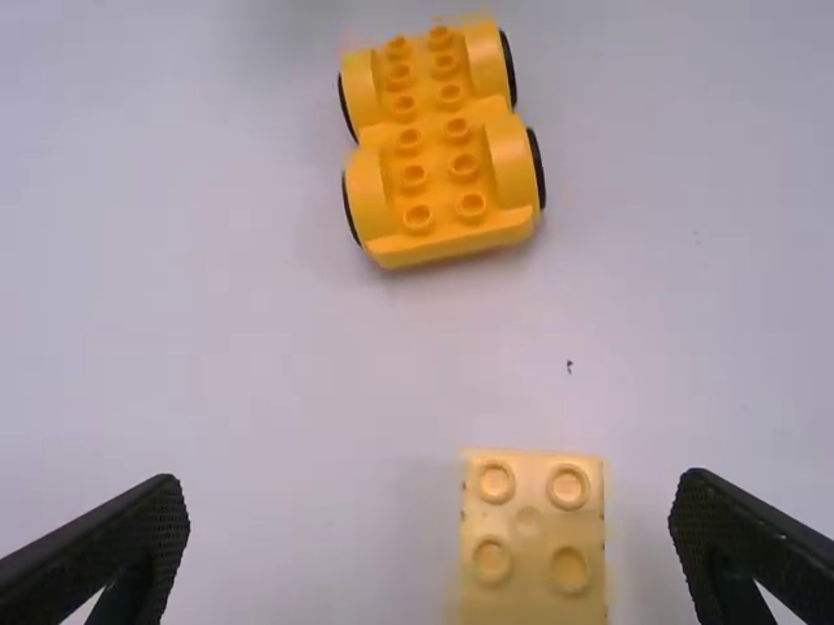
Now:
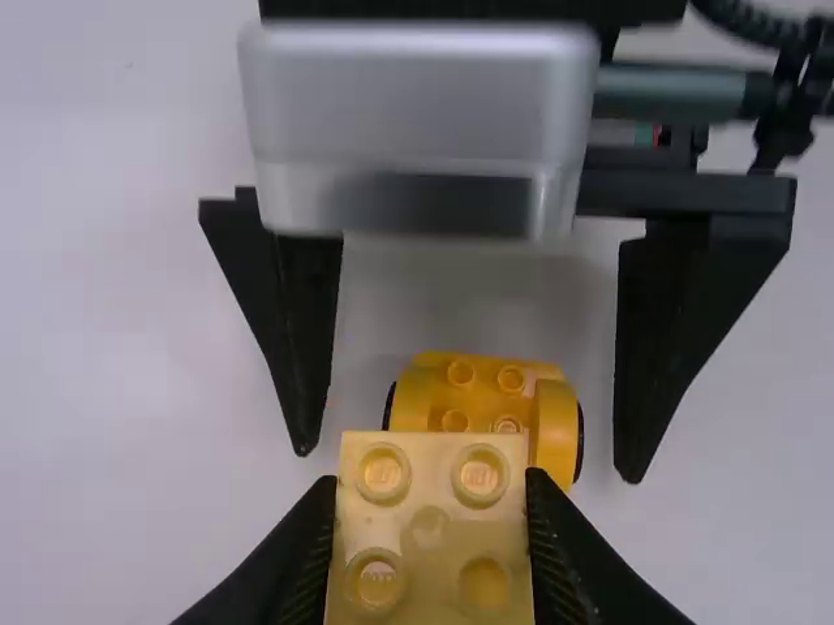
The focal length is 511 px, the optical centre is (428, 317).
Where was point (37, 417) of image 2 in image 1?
[45, 242]
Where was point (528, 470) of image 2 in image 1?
on the gripper
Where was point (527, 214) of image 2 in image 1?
moved
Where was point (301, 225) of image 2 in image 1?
moved
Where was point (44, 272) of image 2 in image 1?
[40, 147]
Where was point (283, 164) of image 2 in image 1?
moved
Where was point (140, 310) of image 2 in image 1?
[122, 149]
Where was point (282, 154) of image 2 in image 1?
moved
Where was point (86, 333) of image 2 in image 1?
[79, 176]
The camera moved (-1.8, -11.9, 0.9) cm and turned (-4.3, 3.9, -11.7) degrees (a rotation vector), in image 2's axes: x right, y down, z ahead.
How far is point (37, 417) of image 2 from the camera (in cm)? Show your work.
In image 1: (45, 242)
Lens distortion: small
Corrected for the turn = (45, 242) rotated by (4.3, -3.9, 11.7) degrees = (9, 111)
Shift in y = 111 - 417 = -306 px
Pixels from centre = 111 - 317 = -206 px
Depth = (focal length × move down - pixels from centre × move ahead) / shift = (511 × (-11.9) - (-206) × 0.9) / (-306) = (-6080.9 - (-185.4)) / (-306) = -5895.5 / (-306) = 19.3 cm
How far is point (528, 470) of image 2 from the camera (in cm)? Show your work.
In image 1: it moves with the camera, so can't triangulate
Depth ≈ 9.0 cm
